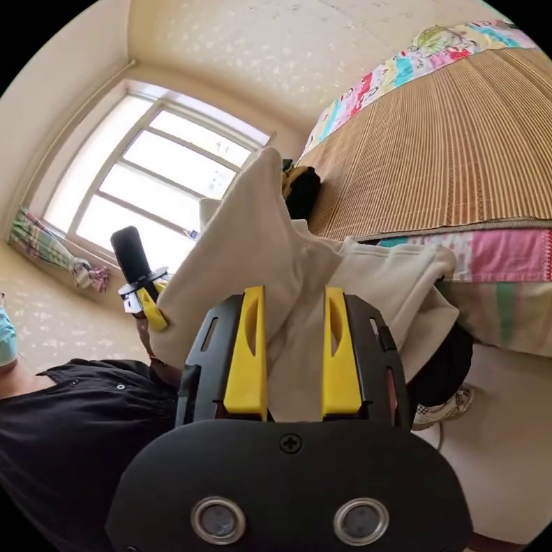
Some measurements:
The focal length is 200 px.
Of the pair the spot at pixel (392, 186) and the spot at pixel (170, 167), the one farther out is the spot at pixel (170, 167).
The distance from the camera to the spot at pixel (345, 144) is 0.73m.
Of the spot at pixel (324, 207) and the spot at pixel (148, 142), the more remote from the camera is the spot at pixel (148, 142).
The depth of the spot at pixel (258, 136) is 1.83m.
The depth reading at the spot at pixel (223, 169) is 1.90m.
